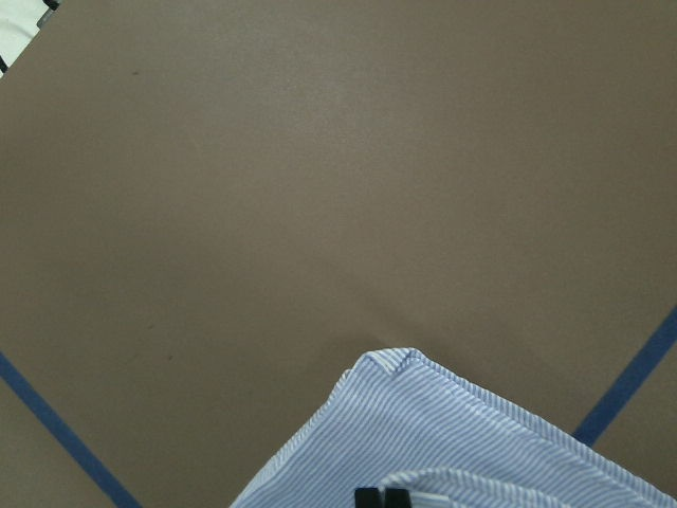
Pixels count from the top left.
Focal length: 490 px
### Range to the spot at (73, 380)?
27.8 cm.

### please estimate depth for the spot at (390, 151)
26.5 cm.

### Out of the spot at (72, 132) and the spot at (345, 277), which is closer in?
The spot at (345, 277).

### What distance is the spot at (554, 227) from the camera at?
24.5 cm.

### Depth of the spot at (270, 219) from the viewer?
27.2 cm.

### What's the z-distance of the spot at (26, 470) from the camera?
27.5 cm.

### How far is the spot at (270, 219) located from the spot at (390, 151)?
7.6 cm.

